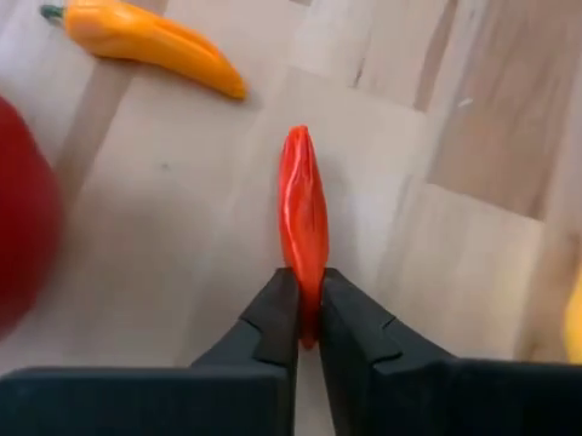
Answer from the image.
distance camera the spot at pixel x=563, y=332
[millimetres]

around 112 millimetres

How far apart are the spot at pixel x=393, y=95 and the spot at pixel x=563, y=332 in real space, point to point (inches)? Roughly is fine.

around 3 inches

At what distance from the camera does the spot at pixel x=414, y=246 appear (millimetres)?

around 113 millimetres

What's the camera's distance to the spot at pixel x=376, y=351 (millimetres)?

around 62 millimetres

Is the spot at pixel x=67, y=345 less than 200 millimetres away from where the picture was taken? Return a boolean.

true

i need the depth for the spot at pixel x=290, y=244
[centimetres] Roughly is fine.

around 10 centimetres

